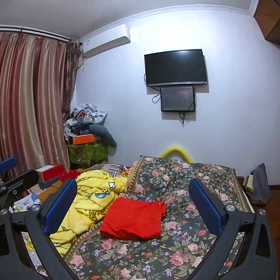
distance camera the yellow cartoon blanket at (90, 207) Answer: Roughly 0.52 m.
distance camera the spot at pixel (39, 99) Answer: It's about 1.35 m away.
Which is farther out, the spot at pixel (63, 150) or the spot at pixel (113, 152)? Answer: Looks like the spot at pixel (113, 152).
